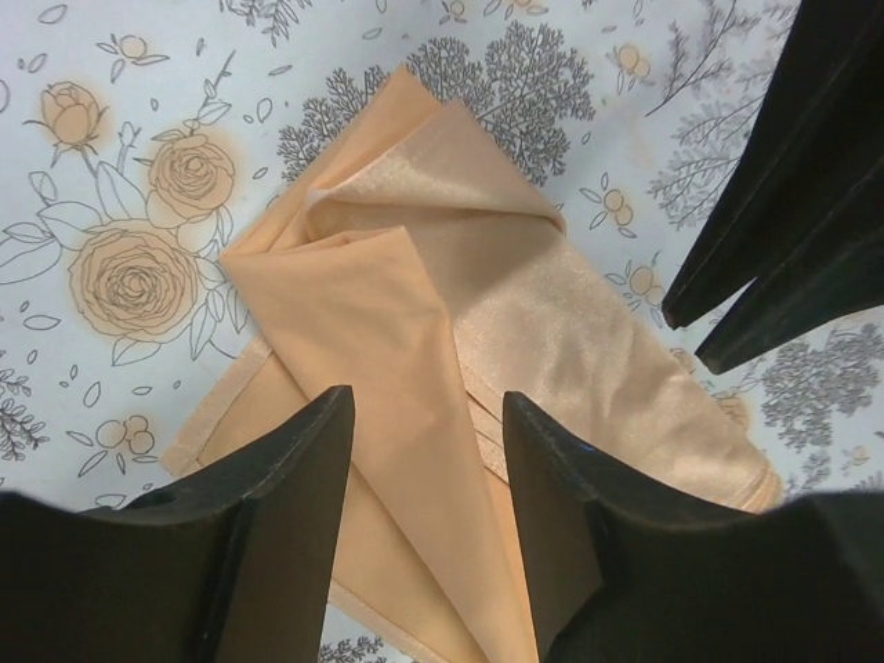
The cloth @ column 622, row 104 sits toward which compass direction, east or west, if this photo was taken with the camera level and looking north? east
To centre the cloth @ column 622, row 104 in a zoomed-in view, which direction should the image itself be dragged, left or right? left
